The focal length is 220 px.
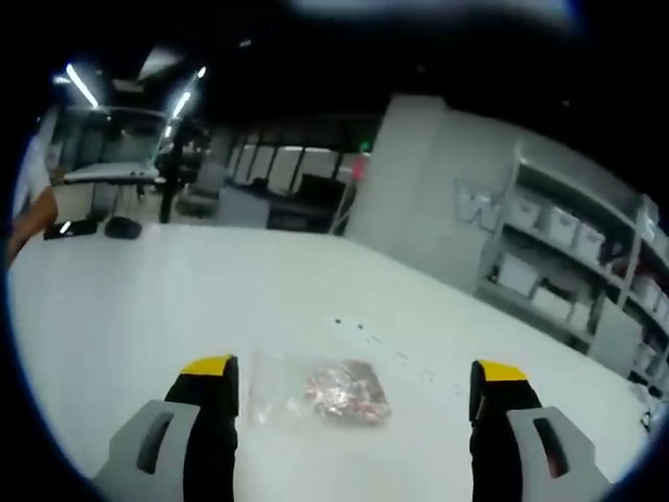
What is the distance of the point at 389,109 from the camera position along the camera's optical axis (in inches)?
93.72

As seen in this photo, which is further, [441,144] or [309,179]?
[309,179]

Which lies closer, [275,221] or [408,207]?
[275,221]

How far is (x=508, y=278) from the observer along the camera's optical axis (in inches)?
64.38

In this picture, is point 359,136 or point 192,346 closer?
point 192,346

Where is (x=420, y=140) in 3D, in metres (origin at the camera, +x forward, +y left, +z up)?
(2.228, -0.863, 1.407)

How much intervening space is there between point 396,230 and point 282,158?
292.3cm

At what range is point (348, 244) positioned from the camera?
3.014 ft

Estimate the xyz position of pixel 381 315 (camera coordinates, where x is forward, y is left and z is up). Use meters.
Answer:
(0.380, -0.060, -0.096)

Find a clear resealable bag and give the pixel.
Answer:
(319, 385)

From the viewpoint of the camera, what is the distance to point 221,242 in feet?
1.495

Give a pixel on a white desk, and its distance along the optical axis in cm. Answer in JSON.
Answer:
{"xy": [157, 293], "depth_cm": 20.3}

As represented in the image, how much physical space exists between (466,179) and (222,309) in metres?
2.592

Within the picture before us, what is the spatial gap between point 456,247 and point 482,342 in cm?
206.5

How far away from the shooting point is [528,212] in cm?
143.4

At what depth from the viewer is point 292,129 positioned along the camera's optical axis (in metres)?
3.765

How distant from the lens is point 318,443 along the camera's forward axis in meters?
0.124

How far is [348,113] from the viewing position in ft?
10.567

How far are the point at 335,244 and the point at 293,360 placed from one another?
0.648 m
